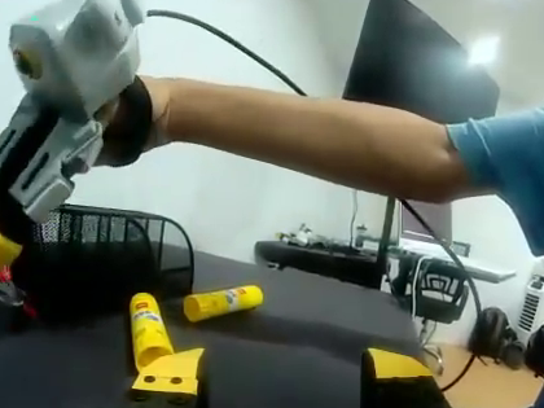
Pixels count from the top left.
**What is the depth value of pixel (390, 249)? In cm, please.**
58.6

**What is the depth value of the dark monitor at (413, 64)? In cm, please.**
58.4

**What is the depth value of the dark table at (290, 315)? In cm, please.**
34.4

